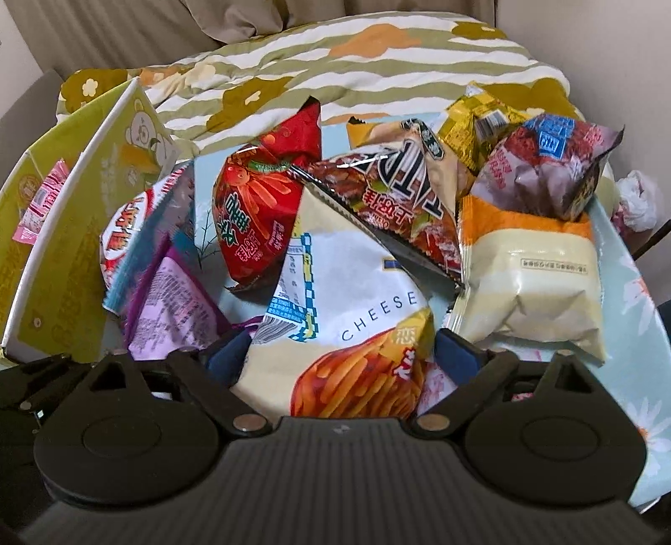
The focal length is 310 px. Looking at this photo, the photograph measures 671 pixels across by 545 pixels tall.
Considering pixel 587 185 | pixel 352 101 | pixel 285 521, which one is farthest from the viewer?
pixel 352 101

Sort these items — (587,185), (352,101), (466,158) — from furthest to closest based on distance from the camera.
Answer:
(352,101) > (466,158) > (587,185)

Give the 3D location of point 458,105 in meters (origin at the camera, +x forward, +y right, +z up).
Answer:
(0.227, 0.100, 0.131)

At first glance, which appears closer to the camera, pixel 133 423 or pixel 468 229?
pixel 133 423

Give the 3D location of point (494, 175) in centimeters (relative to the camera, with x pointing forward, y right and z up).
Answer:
(19.3, 10.7, 5.9)

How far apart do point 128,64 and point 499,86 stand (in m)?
1.569

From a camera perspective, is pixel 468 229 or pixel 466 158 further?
pixel 466 158

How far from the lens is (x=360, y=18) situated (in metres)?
0.831

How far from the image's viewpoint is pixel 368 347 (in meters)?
0.111

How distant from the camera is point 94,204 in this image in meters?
0.188

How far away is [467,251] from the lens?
17.8cm

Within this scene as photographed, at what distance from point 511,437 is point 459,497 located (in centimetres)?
1.8

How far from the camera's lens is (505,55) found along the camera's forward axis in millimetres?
639

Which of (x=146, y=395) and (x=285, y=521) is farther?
(x=146, y=395)

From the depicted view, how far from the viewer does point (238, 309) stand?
217 millimetres

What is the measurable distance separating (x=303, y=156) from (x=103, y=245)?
145 millimetres

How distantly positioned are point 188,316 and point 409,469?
0.133m

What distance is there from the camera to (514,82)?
0.569 metres

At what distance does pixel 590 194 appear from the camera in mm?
154

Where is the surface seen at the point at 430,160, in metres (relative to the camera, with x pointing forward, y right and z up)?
(0.185, 0.057, 0.064)

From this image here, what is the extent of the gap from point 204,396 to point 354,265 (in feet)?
0.235

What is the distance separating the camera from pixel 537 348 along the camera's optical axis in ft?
0.513

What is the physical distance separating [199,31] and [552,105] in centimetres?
135.1
